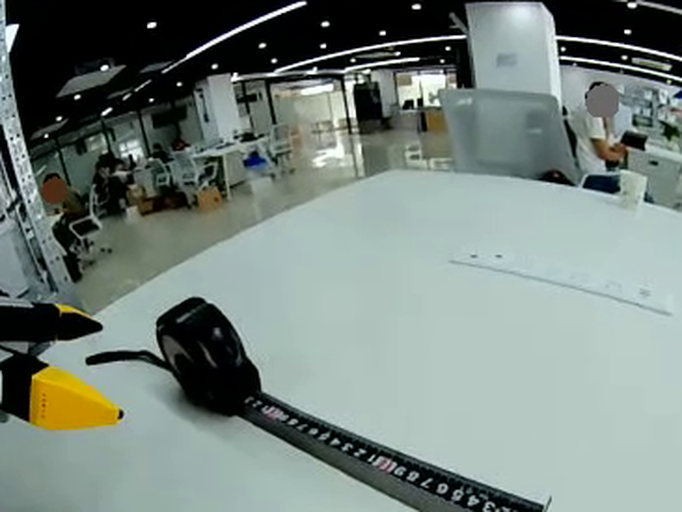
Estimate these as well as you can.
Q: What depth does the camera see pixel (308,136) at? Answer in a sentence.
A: That's 18.5ft.
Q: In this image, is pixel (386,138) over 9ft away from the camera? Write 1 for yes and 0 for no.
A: 1
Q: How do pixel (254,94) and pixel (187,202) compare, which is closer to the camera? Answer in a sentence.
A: The closer one is pixel (187,202).
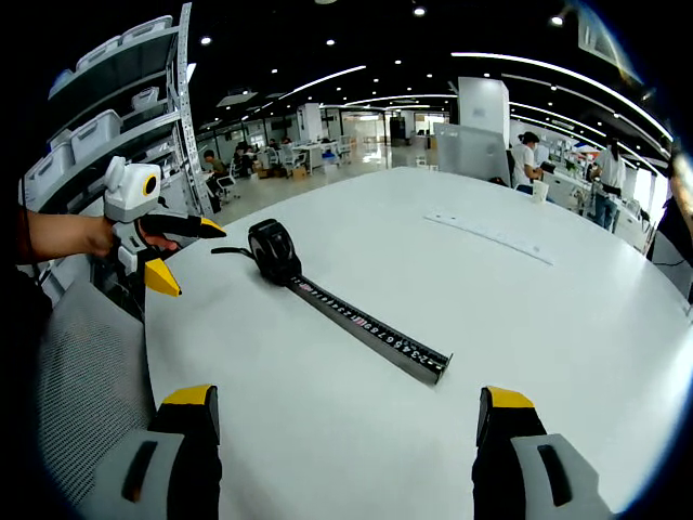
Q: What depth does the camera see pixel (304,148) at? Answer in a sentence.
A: That's 13.2ft.
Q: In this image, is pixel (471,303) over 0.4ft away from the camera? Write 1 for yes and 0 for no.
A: 1
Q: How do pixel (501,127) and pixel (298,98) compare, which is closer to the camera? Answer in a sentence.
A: The closer one is pixel (501,127).
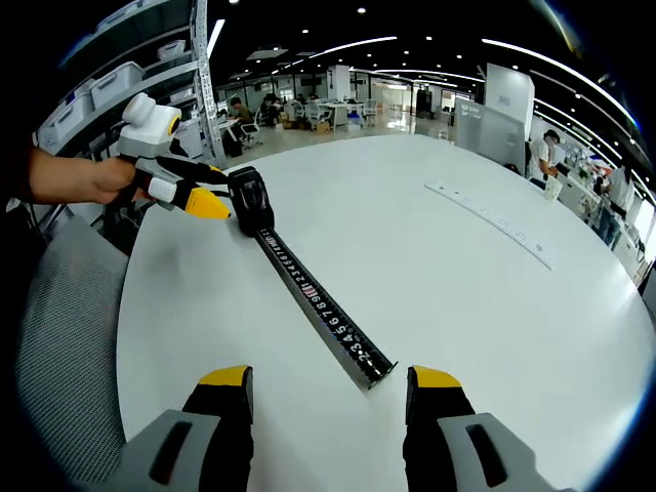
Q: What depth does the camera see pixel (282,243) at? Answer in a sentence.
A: That's 0.8ft.
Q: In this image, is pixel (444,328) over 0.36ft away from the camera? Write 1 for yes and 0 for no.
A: 1
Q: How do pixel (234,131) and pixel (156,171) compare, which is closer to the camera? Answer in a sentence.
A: The closer one is pixel (156,171).
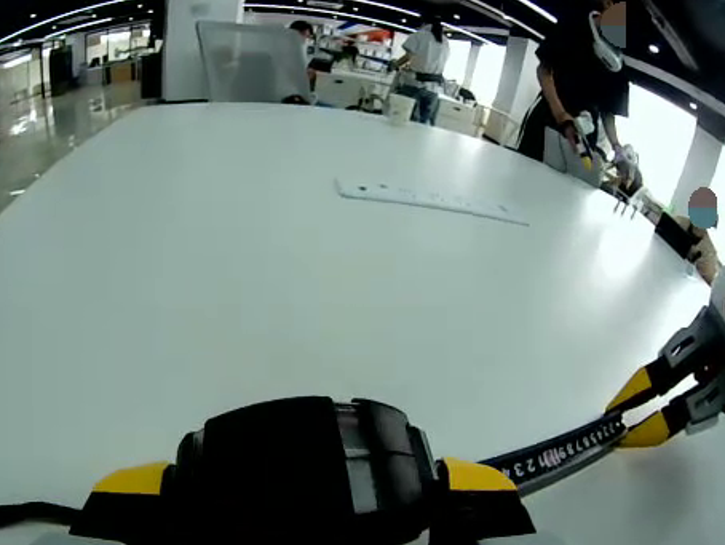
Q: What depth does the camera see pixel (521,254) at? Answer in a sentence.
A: That's 1.3ft.
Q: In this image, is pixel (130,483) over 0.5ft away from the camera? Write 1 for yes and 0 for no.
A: 0
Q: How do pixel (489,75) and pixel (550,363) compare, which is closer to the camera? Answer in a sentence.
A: The closer one is pixel (550,363).
